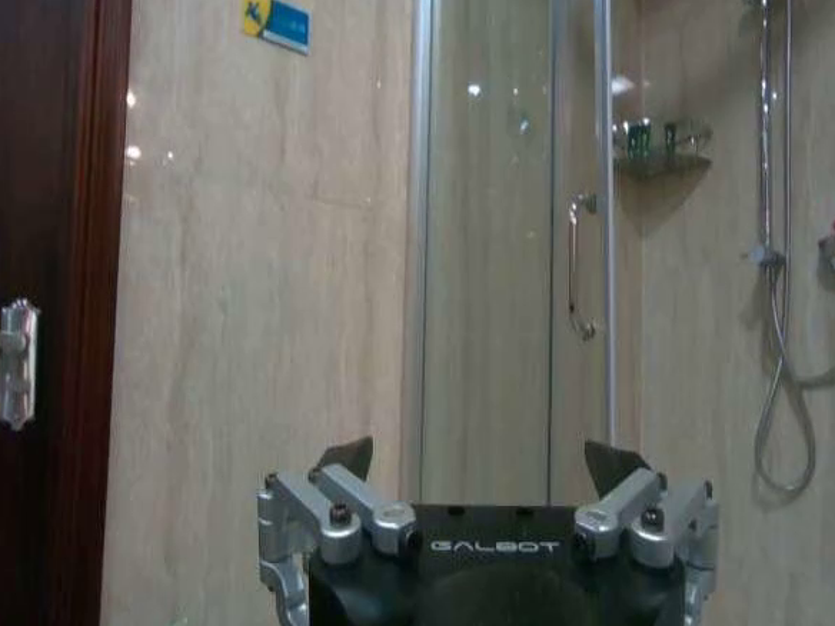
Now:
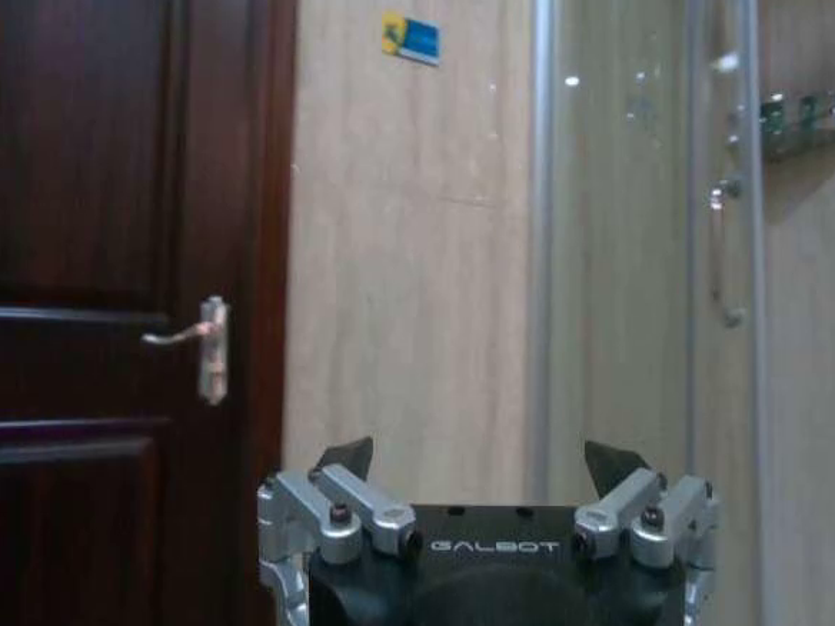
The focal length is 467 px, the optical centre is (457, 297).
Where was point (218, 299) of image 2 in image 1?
[24, 302]
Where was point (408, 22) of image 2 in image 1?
[273, 2]
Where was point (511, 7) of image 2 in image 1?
[391, 3]
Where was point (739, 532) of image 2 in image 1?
hidden
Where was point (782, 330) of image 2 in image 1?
[649, 337]
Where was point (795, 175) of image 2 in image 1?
[661, 194]
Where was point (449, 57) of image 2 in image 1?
[321, 47]
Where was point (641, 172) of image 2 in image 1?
[511, 182]
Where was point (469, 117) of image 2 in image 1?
[343, 113]
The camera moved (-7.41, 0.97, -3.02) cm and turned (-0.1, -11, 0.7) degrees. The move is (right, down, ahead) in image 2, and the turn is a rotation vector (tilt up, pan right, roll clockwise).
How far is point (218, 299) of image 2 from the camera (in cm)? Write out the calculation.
Same point in image 1: (24, 302)
Lens distortion: small
Corrected for the turn = (24, 302) rotated by (0.1, 11, -0.7) degrees = (167, 305)
Disparity in x = 167 − 218 = -51 px
Pixels from centre = 167 − 457 = -290 px
Depth = (focal length × move right − pixels from centre × move ahead) ÷ disparity = (467 × (-7.41) − (-290) × (-3.02)) ÷ (-51) = (-3460.47 − 875.8) ÷ (-51) = -4336.27 ÷ (-51) = 85.0 cm
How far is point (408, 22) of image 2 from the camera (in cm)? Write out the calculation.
Same point in image 1: (273, 2)
Lens distortion: small, but non-square pixels can throw off triangulation
Depth by eye ≈ 93.7 cm
